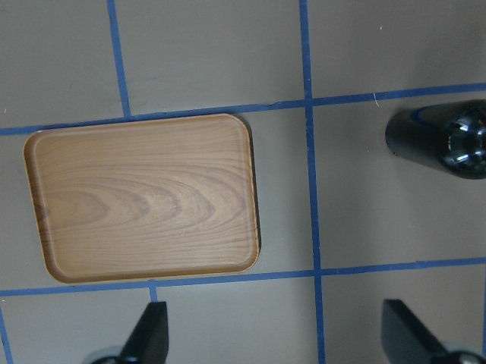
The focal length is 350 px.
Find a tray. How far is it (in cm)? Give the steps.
Position in the image: (140, 200)
Edges: (34, 210), (255, 191)
Apparent size = √((255 − 34)² + (210 − 191)²) = 222 px
Real size ≈ 31.4 cm
Depth = focal length × real size / apparent size = 350 × 31.4 / 222 = 49.5 cm
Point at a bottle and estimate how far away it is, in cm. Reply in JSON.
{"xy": [441, 136], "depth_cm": 32.4}
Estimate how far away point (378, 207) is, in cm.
48.6
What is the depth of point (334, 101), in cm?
46.2
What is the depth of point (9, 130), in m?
0.48
